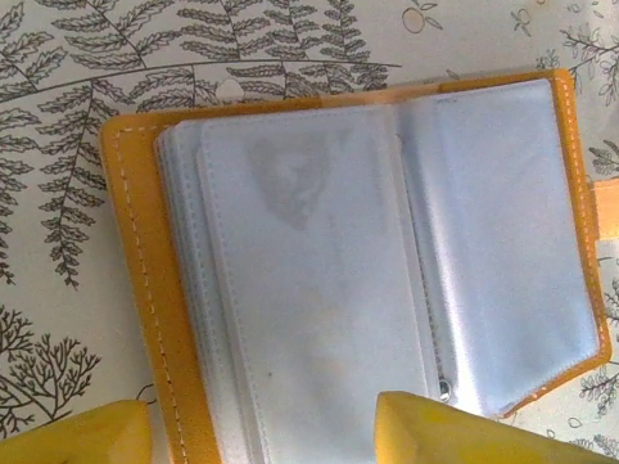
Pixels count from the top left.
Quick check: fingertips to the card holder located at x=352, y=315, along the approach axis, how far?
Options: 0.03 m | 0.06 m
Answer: 0.03 m
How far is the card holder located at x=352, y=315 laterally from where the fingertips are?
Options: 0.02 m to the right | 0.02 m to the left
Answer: 0.02 m to the right
